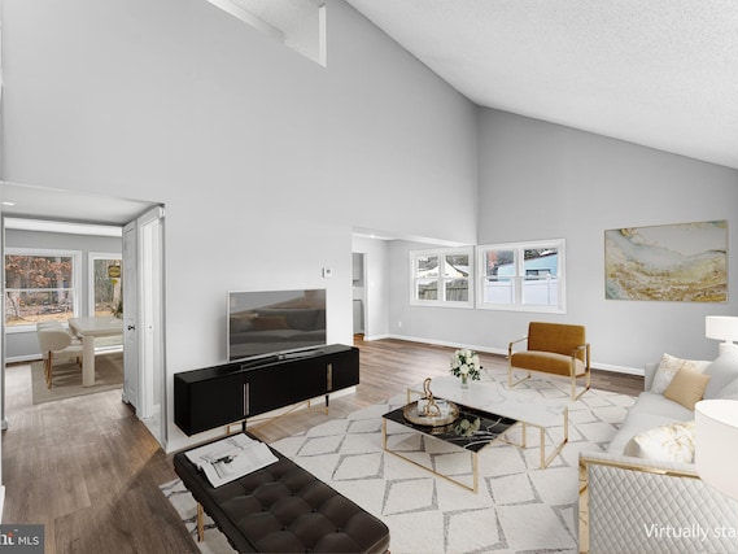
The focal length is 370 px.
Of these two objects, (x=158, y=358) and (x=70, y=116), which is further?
(x=158, y=358)

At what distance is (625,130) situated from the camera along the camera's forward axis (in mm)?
4649

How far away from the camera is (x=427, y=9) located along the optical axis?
4014 mm

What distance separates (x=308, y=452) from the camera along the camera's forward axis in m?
3.18

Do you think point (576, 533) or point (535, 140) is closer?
point (576, 533)

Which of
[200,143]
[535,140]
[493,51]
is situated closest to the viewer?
[200,143]

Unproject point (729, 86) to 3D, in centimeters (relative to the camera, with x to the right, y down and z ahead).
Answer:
(254, -134, 258)

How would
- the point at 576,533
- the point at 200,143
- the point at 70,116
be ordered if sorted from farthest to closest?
the point at 200,143 > the point at 70,116 > the point at 576,533

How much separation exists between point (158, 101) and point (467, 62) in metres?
3.83

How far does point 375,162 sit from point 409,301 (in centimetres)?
400

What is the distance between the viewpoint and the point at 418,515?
233 centimetres

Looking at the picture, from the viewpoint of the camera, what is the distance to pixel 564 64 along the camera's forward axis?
3.47 metres

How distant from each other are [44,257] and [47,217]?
3947 millimetres

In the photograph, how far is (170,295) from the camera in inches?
128

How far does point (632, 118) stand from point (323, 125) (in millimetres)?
3522

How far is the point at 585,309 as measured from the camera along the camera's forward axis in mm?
5775

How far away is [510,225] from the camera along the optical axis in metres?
6.63

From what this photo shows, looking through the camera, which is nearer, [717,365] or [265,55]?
[717,365]

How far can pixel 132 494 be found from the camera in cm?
255

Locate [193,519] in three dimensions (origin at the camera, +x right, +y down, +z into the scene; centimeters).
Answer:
(-109, 151, 229)

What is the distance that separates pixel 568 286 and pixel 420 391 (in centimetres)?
368

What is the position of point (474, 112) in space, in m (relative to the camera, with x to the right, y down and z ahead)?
(2.01, -3.15, 7.02)

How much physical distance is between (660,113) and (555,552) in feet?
13.0
